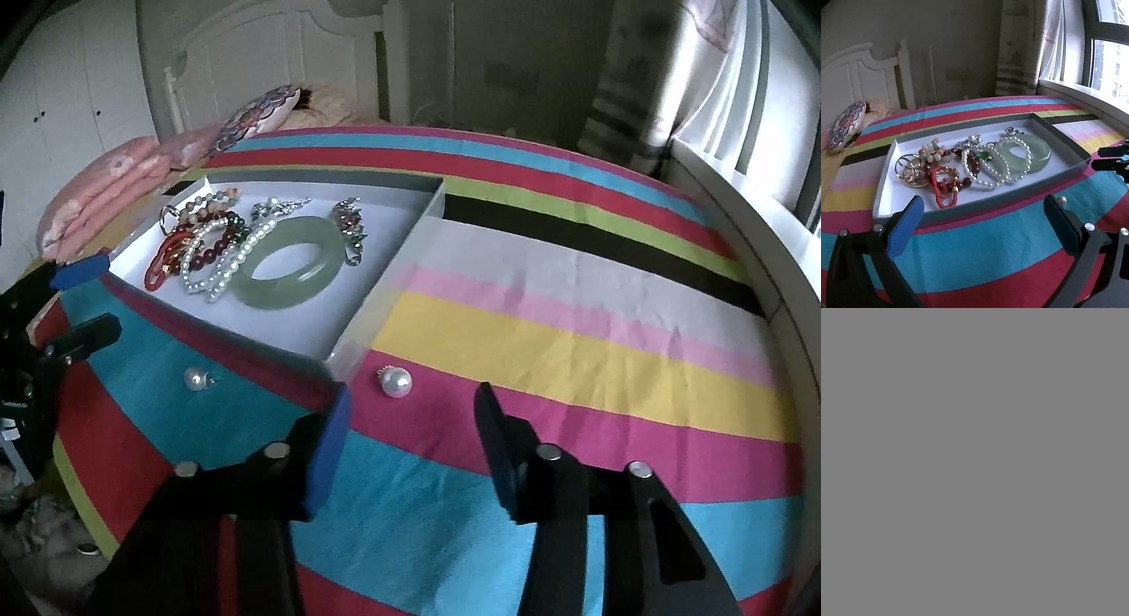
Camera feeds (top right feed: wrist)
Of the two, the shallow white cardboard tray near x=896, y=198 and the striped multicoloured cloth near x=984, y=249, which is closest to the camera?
striped multicoloured cloth
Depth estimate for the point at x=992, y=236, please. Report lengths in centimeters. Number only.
13.0
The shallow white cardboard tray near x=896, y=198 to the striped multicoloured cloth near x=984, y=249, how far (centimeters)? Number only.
13.0
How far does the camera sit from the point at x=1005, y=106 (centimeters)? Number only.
43.8
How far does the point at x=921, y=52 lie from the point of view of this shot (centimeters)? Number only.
81.7
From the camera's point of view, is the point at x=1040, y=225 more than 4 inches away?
Yep
